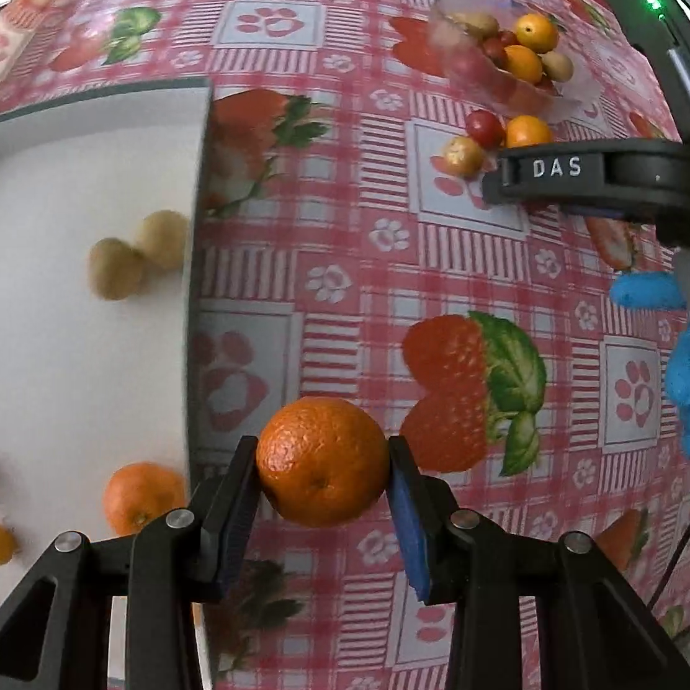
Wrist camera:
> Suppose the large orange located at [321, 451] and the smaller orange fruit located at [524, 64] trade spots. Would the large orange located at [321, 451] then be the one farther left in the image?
no
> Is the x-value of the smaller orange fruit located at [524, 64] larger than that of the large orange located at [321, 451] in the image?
yes
